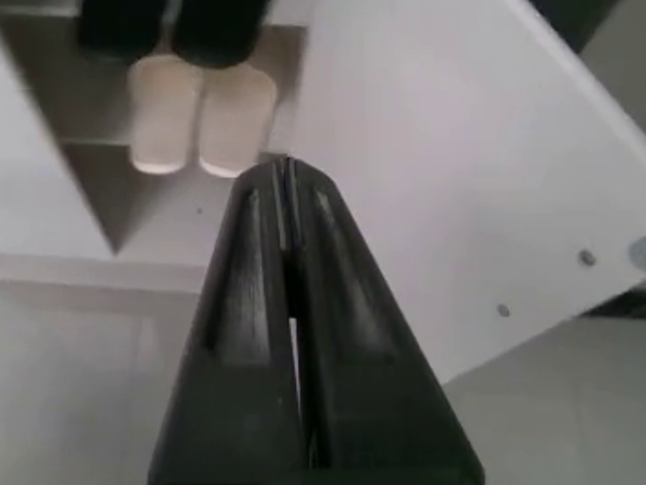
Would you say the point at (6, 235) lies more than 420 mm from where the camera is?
yes

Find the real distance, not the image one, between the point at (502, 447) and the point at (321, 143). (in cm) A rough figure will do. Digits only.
73

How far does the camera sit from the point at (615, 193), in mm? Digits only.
259

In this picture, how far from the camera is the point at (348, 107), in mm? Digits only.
470

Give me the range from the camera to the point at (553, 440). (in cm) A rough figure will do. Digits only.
108

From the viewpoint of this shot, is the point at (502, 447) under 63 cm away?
no

